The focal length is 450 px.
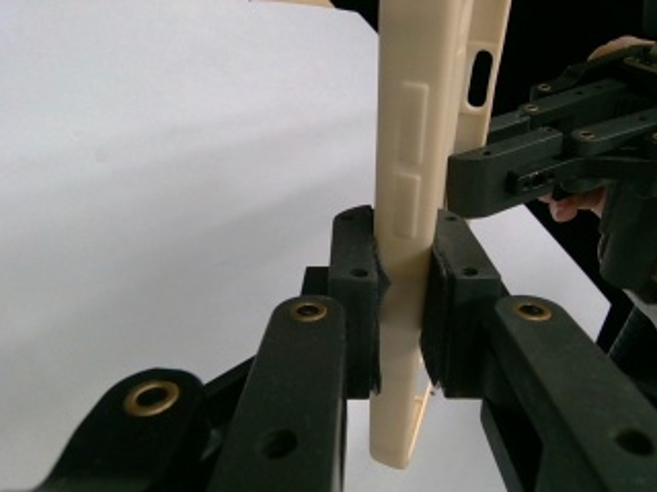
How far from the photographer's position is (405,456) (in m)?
0.138

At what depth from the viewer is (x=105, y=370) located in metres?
0.218

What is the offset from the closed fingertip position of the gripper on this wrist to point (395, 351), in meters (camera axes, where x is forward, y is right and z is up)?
(0.002, -0.003, -0.021)

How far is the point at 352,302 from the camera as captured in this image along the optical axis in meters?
0.085

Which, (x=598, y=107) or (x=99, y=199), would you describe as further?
(x=99, y=199)

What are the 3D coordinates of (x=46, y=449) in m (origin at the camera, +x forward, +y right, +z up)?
(0.192, -0.116, -0.084)

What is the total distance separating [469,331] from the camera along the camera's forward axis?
83mm

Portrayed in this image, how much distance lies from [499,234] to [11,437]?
1.415ft

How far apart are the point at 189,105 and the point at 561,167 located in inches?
10.74

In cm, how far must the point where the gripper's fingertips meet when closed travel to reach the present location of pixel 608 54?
17.0

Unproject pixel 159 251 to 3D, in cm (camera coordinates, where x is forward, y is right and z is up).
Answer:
(26.4, -9.7, -0.3)

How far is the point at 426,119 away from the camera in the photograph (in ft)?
0.258

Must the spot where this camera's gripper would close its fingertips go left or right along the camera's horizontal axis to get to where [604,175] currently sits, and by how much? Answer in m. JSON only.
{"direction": "right", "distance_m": 0.074}

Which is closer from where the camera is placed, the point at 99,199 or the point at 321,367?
the point at 321,367

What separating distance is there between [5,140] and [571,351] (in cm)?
29.2

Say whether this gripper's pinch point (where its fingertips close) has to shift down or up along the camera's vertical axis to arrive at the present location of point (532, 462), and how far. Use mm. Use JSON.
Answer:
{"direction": "down", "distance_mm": 27}

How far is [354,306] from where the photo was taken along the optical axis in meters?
0.086

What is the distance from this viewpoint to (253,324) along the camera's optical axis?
10.61 inches

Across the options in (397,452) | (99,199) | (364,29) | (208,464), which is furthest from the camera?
(364,29)

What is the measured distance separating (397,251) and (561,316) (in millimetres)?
36

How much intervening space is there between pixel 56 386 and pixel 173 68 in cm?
24.5

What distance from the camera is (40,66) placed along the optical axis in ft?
0.949

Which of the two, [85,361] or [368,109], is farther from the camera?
[368,109]

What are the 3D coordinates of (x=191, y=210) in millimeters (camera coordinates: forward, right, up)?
(290, -86, 23)

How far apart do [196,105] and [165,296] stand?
6.28 inches

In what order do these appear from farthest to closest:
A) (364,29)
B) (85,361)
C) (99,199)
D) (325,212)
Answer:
(364,29)
(325,212)
(99,199)
(85,361)

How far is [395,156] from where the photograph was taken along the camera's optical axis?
0.084m
